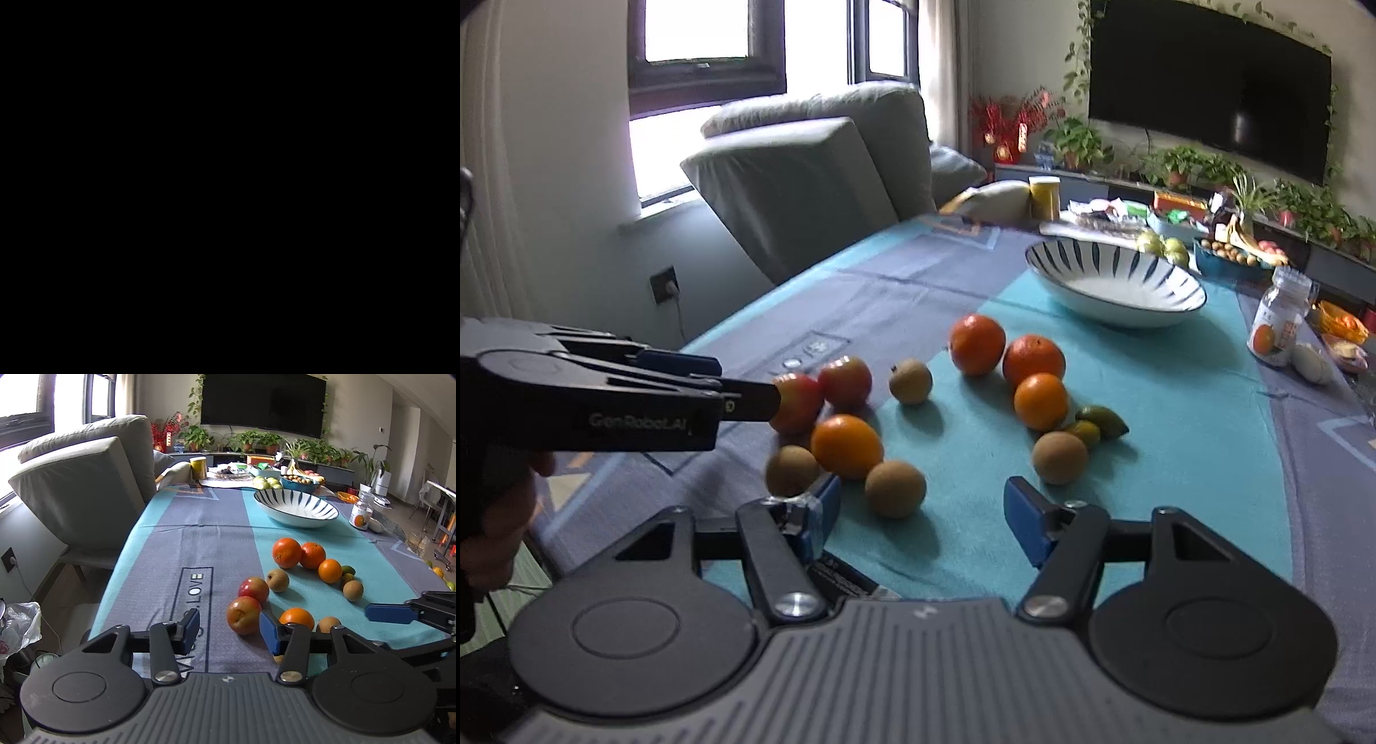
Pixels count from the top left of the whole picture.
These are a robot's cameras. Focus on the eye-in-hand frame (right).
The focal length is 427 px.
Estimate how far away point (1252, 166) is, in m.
1.72
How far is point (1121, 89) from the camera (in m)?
1.86
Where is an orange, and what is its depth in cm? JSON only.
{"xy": [847, 445], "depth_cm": 19.3}
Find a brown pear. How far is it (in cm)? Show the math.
Position in the image: (895, 488)
Edge pixels: (863, 490), (926, 490)
Span in the image = 926 − 863 = 63 px
True span ≈ 2.7 cm
Depth = focal length × true span ÷ span in the image = 427 × 2.7 ÷ 63 = 18.3 cm
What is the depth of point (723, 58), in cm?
96.9
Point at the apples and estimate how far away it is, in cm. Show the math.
Position in the image: (845, 382)
Edge pixels: (835, 361), (860, 409)
Span in the image = √((860 − 835)² + (409 − 361)²) = 54 px
True span ≈ 3.0 cm
Depth = focal length × true span ÷ span in the image = 427 × 3.0 ÷ 54 = 23.7 cm
